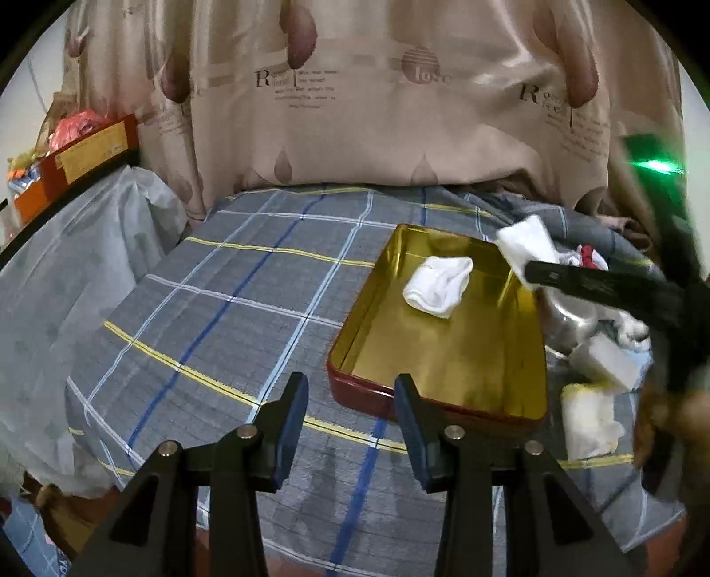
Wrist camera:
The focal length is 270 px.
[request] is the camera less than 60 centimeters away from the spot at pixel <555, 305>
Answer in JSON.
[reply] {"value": true}
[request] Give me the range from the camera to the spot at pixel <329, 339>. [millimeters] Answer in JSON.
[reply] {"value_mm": 274}
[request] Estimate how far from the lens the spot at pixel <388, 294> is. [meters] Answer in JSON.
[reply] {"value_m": 0.318}
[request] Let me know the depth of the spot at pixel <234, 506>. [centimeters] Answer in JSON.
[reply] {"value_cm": 4.7}
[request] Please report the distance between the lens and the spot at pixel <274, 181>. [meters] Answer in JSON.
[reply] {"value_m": 0.556}
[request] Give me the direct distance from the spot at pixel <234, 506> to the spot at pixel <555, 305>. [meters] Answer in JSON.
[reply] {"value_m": 0.334}
